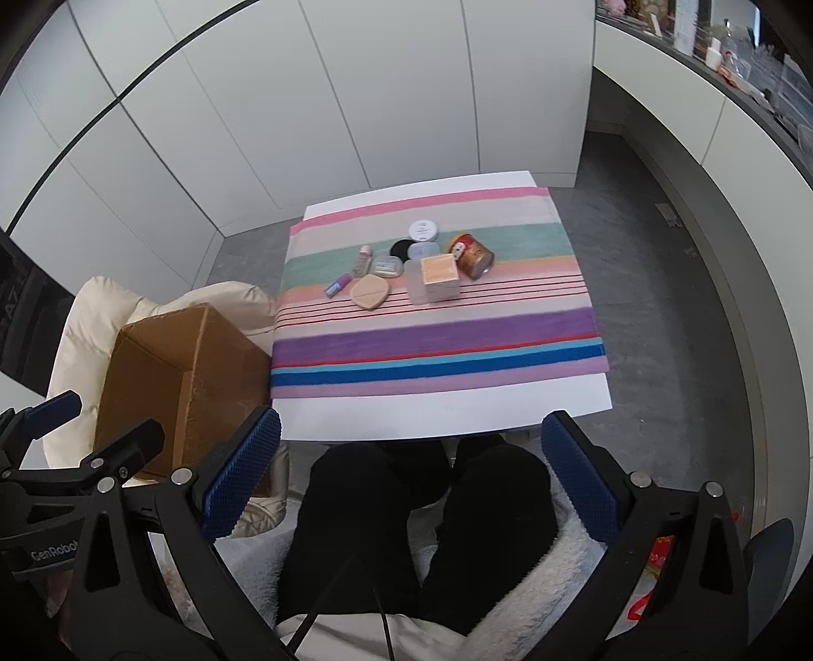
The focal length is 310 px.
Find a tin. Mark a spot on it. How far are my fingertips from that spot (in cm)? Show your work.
Where the fingertips would meet: pixel (410, 408), depth ≈ 12.9 cm
Tin: pixel (473, 256), depth ≈ 48.9 cm
Ahead = object depth − fingertip depth = 48.9 − 12.9 = 36.0 cm
Right of the fingertips ≈ 10.3 cm
Down from the fingertips ≈ -14.3 cm
Distance = √(ahead² + right² + down²) = √(36.0² + 10.3² + (-14.3)²) = 40.1 cm
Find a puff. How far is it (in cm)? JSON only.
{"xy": [371, 293], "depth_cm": 55.2}
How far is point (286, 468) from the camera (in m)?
0.520
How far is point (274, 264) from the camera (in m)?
1.291
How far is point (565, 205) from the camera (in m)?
1.135
